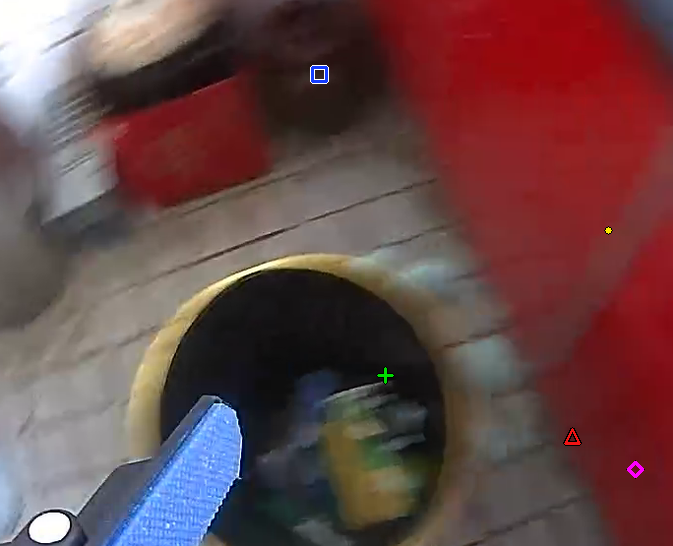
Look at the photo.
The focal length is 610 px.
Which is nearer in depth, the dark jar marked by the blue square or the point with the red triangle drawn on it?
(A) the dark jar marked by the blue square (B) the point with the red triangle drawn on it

B

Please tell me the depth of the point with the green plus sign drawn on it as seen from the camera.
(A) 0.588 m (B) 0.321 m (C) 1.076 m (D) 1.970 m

A

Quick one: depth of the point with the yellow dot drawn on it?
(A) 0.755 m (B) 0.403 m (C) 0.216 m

B

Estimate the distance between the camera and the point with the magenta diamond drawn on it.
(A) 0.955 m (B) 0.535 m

B

